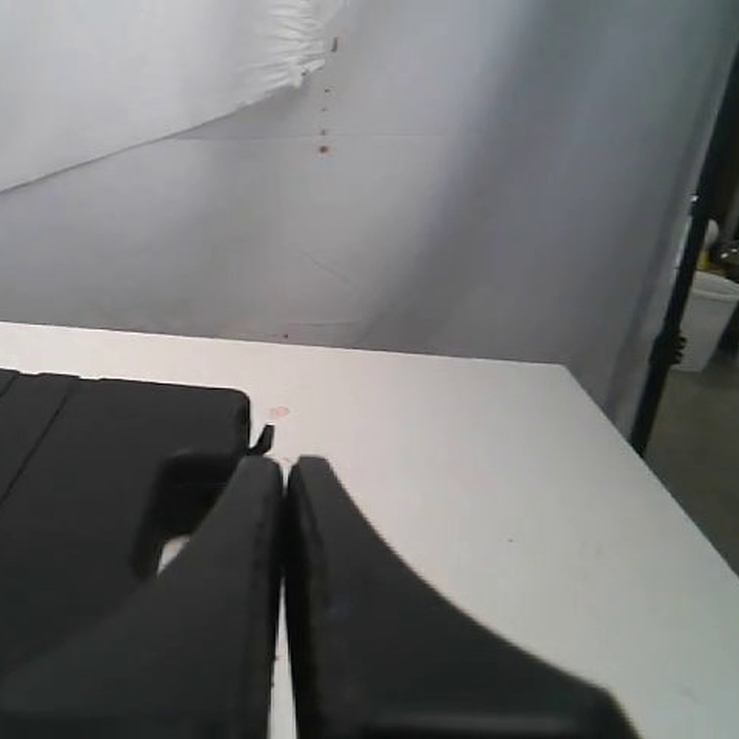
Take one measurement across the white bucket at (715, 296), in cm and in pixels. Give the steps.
True span ≈ 32.0 cm
Edge pixels: (696, 371), (723, 278)
Span in pixels = √((723 − 696)² + (371 − 278)²) = 97 px
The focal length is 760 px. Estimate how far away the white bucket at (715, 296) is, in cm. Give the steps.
Depth = focal length × true span ÷ span in pixels = 760 × 32.0 ÷ 97 = 250.7 cm
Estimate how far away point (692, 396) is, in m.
2.322
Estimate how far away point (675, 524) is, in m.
0.504
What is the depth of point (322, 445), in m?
0.551
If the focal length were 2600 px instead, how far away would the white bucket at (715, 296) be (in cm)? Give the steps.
Depth = focal length × true span ÷ span in pixels = 2600 × 32.0 ÷ 97 = 857.7 cm
